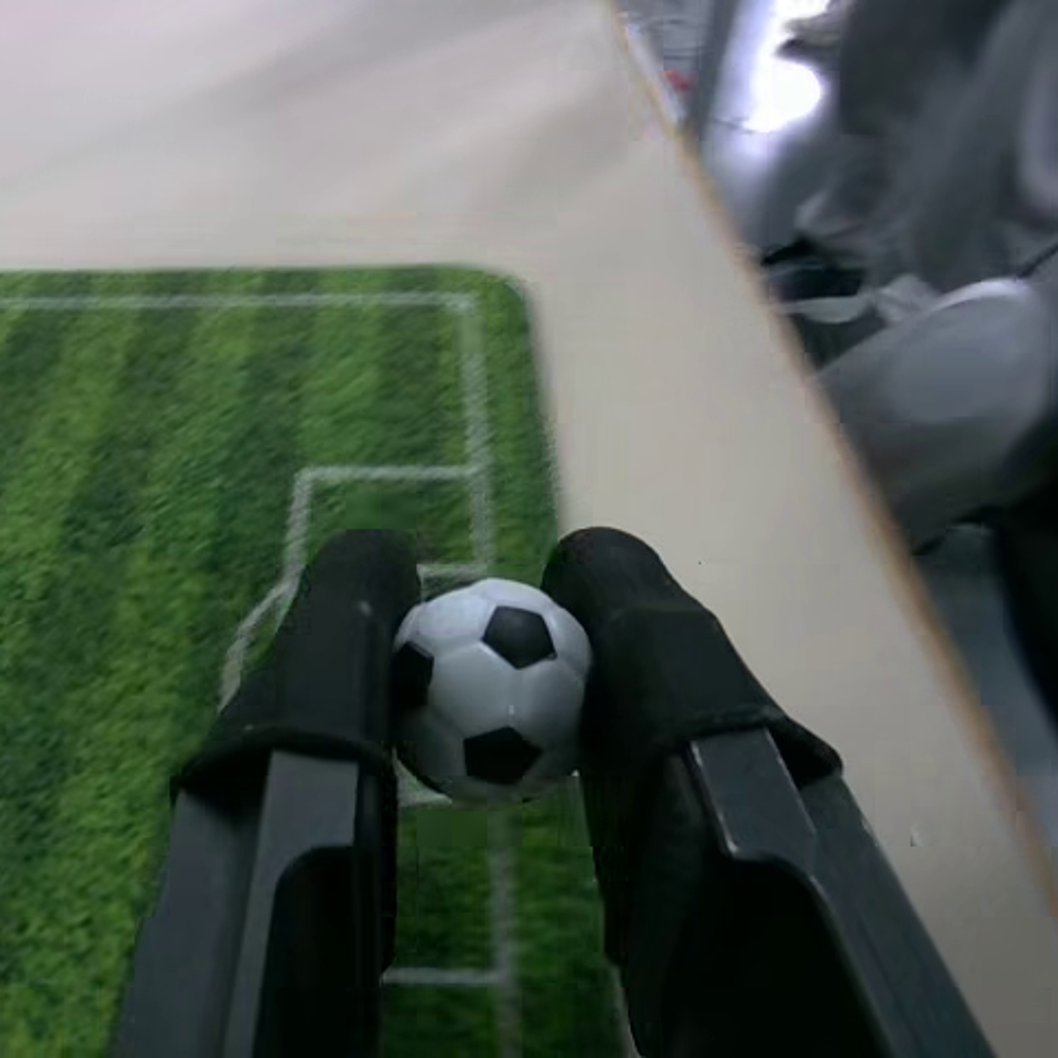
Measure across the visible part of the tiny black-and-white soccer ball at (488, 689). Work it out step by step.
True span ≈ 2.1 cm
Endpoints: (480, 798), (498, 581)
Span in the image = √((498 - 480)² + (798 - 581)²) = 218 px
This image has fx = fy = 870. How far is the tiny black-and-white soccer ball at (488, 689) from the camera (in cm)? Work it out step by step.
Depth = focal length × true span / span in the image = 870 × 2.1 / 218 = 8.4 cm
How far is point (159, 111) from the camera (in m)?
0.249
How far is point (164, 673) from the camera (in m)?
0.124
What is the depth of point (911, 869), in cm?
10.2
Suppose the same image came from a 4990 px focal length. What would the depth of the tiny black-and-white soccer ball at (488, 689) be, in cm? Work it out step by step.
Depth = focal length × true span / span in the image = 4990 × 2.1 / 218 = 48.1 cm
